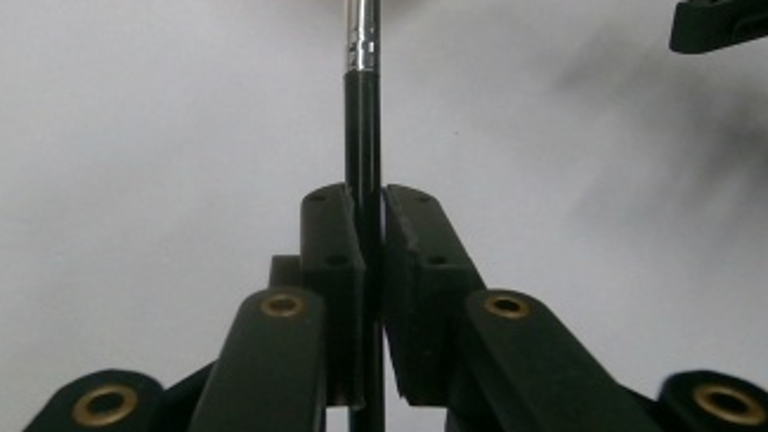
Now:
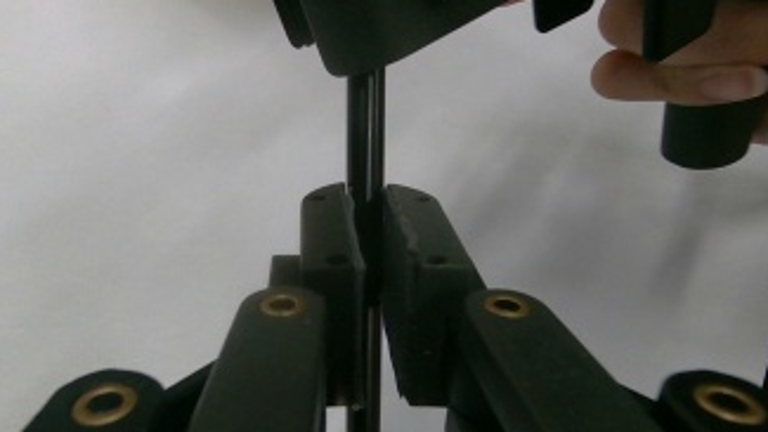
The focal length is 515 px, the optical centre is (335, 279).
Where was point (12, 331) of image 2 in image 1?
[161, 257]
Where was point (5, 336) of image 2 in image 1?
[156, 260]
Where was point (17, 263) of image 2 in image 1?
[165, 200]
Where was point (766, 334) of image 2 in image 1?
out of view
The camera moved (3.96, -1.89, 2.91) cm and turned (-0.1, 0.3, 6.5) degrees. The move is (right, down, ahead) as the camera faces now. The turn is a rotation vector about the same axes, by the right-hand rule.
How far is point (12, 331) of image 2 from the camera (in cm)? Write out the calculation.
In image 1: (161, 257)
Lens distortion: small
Without the rotation = (161, 257) rotated by (0.1, -0.3, -6.5) degrees = (157, 276)
Disparity in x = 157 - 12 = 145 px
Pixels from centre = 157 - 335 = -178 px
Depth = (focal length * move right - pixels from centre * move ahead) / disparity = (515 * 3.96 - (-178) * 2.91) / 145 = (2039.4 - (-517.98)) / 145 = 2557.38 / 145 = 17.6 cm
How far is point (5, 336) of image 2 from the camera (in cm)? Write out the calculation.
In image 1: (156, 260)
Lens distortion: small
Without the rotation = (156, 260) rotated by (0.1, -0.3, -6.5) degrees = (152, 280)
Disparity in x = 152 - 5 = 147 px
Pixels from centre = 152 - 335 = -183 px
Depth = (focal length * move right - pixels from centre * move ahead) / disparity = (515 * 3.96 - (-183) * 2.91) / 147 = (2039.4 - (-532.53)) / 147 = 2571.93 / 147 = 17.5 cm
